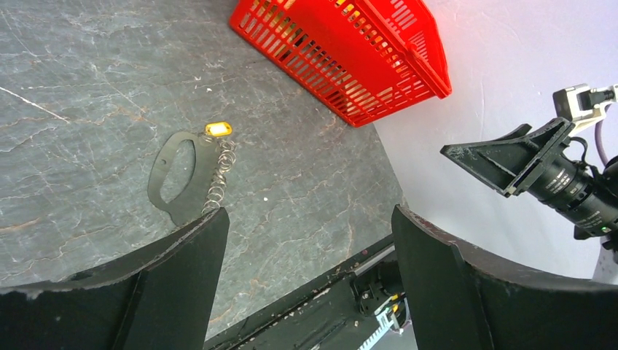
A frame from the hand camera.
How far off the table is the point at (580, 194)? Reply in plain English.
It's 36.8 cm up.
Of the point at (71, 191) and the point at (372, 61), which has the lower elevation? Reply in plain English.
The point at (71, 191) is lower.
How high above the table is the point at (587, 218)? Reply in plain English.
It's 36.4 cm up.
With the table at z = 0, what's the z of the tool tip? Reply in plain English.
The tips are 29.2 cm up.
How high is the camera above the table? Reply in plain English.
The camera is at 39.5 cm.
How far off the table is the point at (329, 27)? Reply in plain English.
Its height is 15.3 cm.
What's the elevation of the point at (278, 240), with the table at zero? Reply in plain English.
It's 0.0 cm up.
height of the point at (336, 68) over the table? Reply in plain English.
Its height is 9.9 cm.
